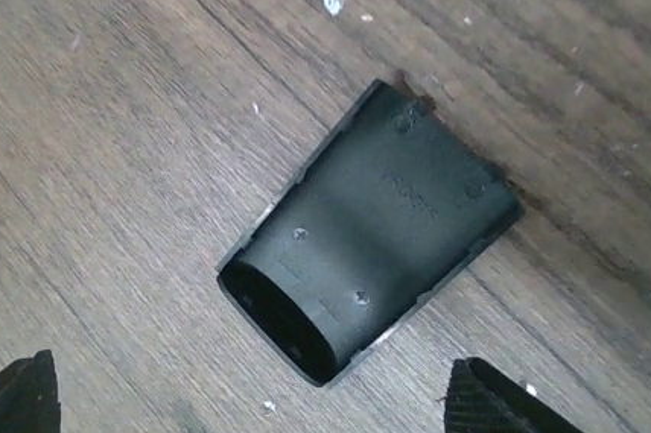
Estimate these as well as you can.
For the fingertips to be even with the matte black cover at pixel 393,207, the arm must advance 4.2 cm.
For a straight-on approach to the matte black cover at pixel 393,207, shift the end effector 2.5 cm to the right and 1.2 cm up.
